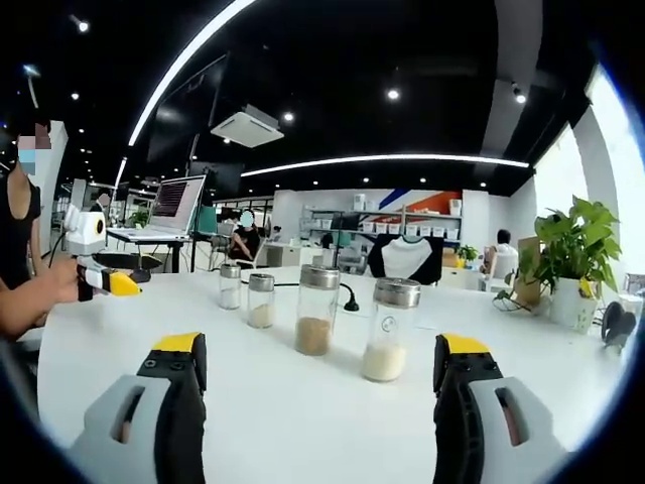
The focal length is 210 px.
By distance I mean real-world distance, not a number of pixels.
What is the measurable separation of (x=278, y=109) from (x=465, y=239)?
4.537 meters

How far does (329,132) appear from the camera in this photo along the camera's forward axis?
11.759 ft

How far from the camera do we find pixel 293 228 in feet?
18.939

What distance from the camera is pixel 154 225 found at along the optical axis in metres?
0.713

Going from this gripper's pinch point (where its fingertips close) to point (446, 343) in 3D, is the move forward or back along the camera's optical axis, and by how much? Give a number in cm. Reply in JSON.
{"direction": "back", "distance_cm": 3.8}

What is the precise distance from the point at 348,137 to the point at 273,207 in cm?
300.9

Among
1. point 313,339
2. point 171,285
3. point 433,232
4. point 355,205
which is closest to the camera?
point 313,339

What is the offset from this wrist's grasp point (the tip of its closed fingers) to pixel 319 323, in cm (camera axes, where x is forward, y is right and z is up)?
(13.4, -1.2, -4.9)

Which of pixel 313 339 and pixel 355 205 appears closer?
pixel 313 339

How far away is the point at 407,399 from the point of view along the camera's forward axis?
0.542ft

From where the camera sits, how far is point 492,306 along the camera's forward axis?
0.527 metres

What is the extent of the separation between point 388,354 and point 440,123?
11.938ft

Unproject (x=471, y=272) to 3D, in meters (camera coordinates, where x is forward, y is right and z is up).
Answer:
(2.164, 1.883, -0.383)

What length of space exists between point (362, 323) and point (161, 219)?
84.9 cm

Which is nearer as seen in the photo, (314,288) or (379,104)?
(314,288)

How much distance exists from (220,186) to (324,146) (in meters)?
2.909

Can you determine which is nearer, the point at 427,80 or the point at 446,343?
the point at 446,343

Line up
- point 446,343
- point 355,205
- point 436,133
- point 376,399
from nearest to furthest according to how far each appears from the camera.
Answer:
point 446,343 < point 376,399 < point 436,133 < point 355,205

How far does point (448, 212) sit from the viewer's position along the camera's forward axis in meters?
4.311

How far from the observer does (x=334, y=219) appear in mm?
4200

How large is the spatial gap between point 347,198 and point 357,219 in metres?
1.921

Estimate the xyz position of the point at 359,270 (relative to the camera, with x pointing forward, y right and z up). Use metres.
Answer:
(4.371, 0.806, -0.596)

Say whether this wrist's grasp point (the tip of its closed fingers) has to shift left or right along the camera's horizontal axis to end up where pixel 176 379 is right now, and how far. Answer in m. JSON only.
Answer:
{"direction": "left", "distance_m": 0.067}

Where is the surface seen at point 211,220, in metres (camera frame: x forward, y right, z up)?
(1.746, -0.991, 0.198)

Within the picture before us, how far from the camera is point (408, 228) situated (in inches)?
182.90

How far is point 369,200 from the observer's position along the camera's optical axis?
5.443 metres

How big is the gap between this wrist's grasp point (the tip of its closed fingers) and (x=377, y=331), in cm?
10.9
